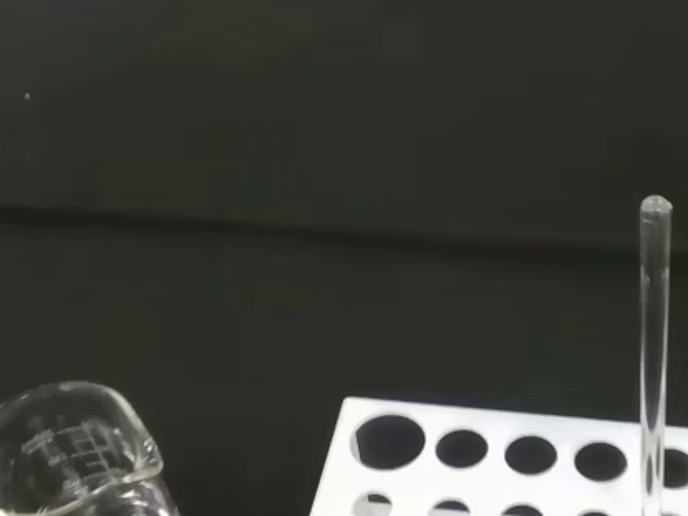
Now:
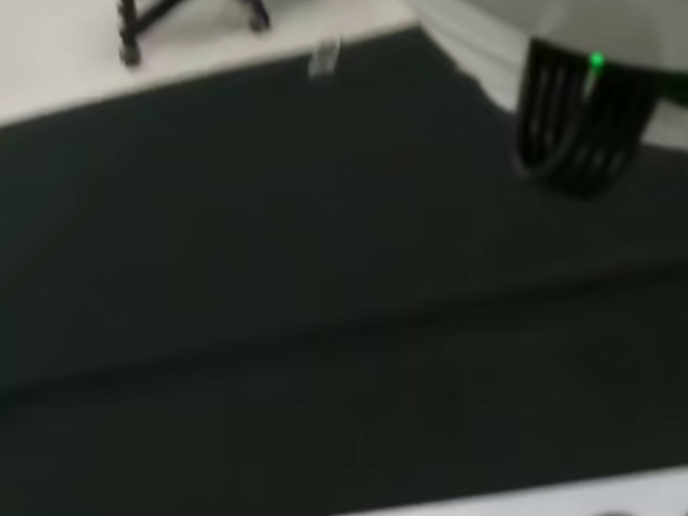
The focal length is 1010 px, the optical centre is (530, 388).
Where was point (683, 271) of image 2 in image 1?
[608, 258]
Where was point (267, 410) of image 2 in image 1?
[269, 286]
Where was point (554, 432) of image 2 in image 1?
[490, 359]
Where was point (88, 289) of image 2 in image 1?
[117, 137]
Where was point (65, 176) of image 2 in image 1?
[95, 17]
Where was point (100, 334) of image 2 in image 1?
[127, 182]
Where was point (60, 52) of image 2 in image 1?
out of view
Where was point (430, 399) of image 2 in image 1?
[400, 310]
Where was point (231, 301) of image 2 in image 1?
[244, 183]
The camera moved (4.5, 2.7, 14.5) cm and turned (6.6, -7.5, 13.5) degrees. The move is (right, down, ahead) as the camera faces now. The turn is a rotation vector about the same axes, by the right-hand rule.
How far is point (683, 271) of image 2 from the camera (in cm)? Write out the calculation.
In image 1: (608, 258)
Lens distortion: small
Corrected for the turn = (608, 258) rotated by (-6.6, 7.5, -13.5) degrees = (721, 343)
Disparity in y = 343 - 271 = 72 px
Pixels from centre = 343 - 388 = -45 px
Depth = (focal length × move down - pixels from centre × move ahead) / disparity = (1010 × 2.7 - (-45) × 14.5) / 72 = (2727 - (-652.5)) / 72 = 3379.5 / 72 = 46.9 cm
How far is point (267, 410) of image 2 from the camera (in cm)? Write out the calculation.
In image 1: (269, 286)
Lens distortion: small
Corrected for the turn = (269, 286) rotated by (-6.6, 7.5, -13.5) degrees = (403, 450)
Disparity in x = 403 - 267 = 136 px
Pixels from centre = 403 - 530 = -127 px
Depth = (focal length × move right - pixels from centre × move ahead) / disparity = (1010 × 4.5 - (-127) × 14.5) / 136 = (4545 - (-1841.5)) / 136 = 6386.5 / 136 = 47.0 cm
